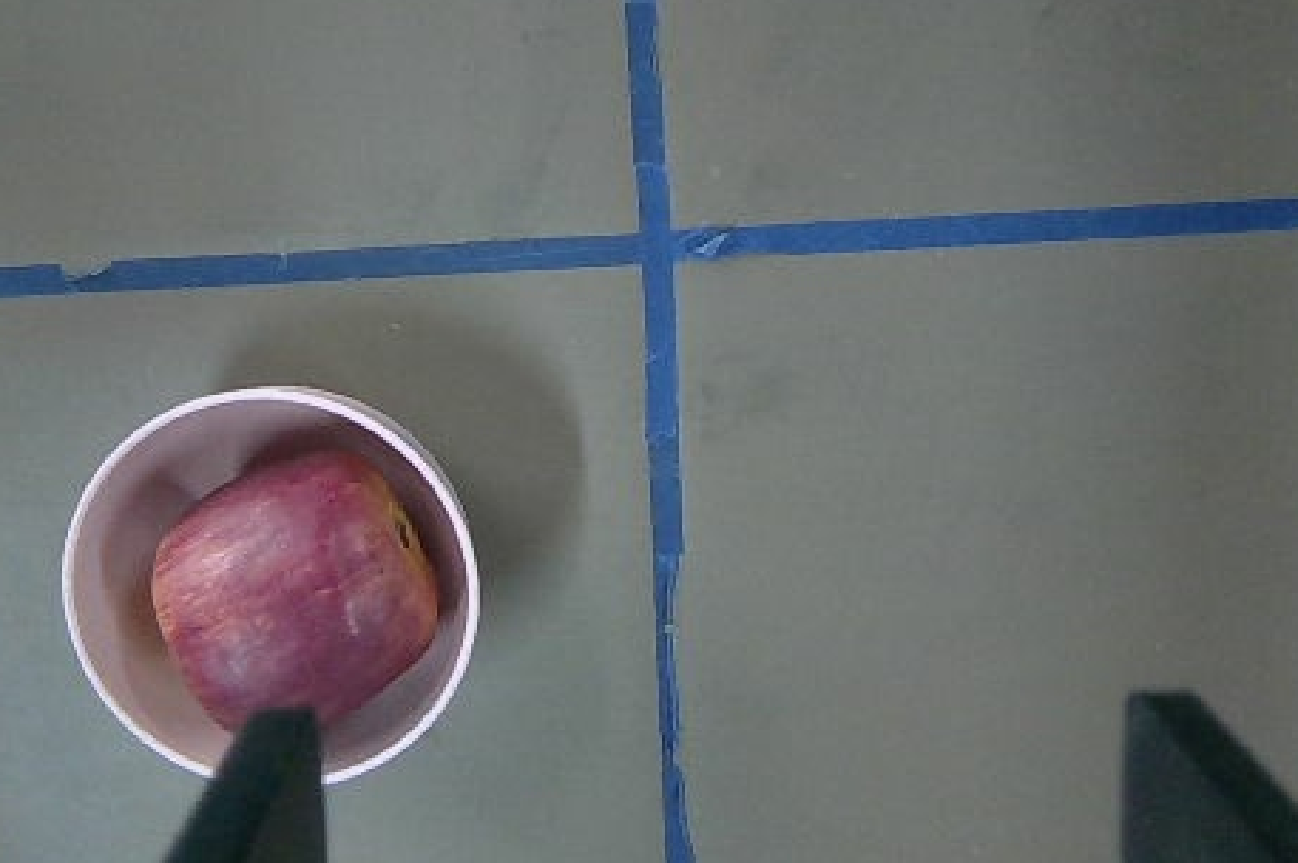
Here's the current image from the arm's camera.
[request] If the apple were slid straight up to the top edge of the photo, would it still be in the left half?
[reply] Yes
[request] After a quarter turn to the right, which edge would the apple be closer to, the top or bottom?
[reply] Top
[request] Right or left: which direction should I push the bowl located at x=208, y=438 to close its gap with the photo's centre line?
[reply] Right
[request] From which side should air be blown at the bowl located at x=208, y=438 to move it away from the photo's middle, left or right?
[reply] Right
